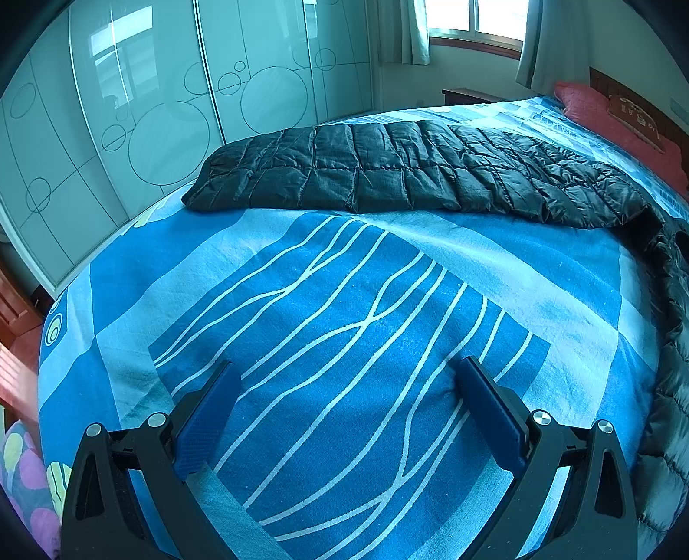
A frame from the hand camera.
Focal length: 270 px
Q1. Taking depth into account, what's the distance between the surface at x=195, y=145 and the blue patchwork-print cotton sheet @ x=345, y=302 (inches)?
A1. I'd say 64.7 inches.

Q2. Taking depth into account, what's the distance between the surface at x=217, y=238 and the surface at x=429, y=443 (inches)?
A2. I'd say 6.5 inches.

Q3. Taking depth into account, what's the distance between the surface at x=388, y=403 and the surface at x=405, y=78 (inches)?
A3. I'd say 87.0 inches.

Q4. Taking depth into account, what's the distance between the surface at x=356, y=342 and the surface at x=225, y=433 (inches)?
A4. I'd say 2.6 inches.

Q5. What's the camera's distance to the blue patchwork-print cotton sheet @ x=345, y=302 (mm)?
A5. 119 millimeters or so.

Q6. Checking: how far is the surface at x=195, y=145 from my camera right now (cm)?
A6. It's roughly 124.5 centimeters from the lens.

